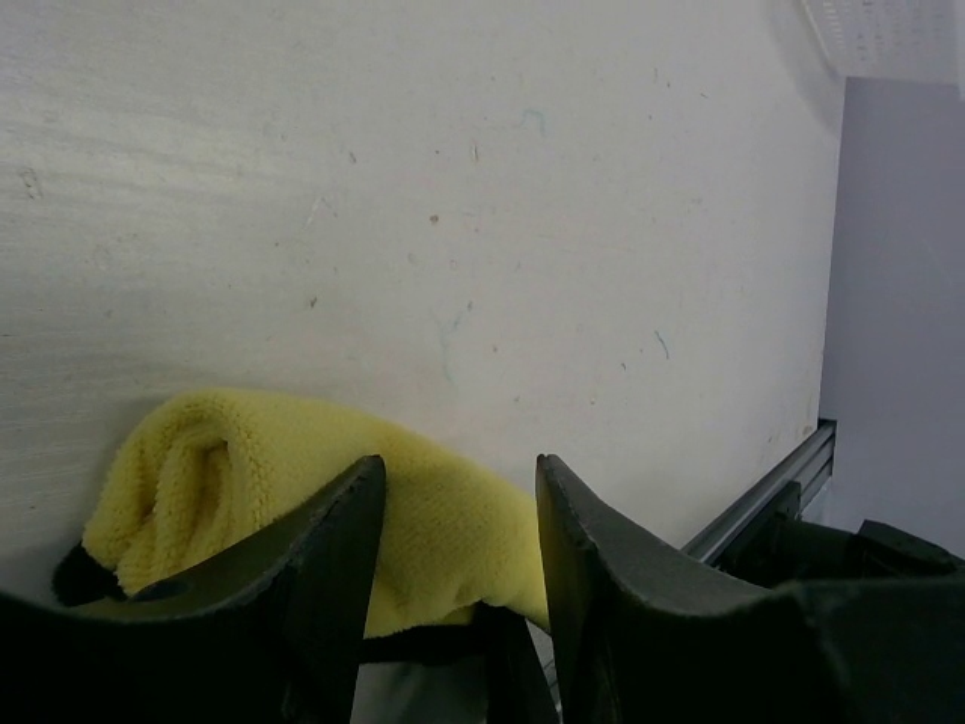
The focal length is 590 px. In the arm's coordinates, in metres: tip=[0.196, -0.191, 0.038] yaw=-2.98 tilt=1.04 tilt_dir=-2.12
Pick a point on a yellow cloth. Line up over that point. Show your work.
Yellow cloth: at (219, 460)
Going straight down, the gripper lands at: (432, 456)
Gap right in the image ≈ -0.052 m
Gap up in the image ≈ 0.009 m
Image right, in the arm's axes = (cos(yaw), sin(yaw)) = (cos(-2.98), sin(-2.98)) = (-0.987, -0.161)
Image up, in the arm's axes = (-sin(yaw), cos(yaw)) = (0.161, -0.987)
Move = gap right × image right + gap up × image up = -0.052 × (-0.987, -0.161) + 0.009 × (0.161, -0.987) = (0.053, -0.001) m
Target = tip + move = (0.196, -0.191) + (0.053, -0.001) = (0.249, -0.192) m
Length of the move = √(0.053² + (-0.001)²) = 0.053 m
Lined up before moving (within 0.02 m)? 0.053 ≥ 0.02, so no
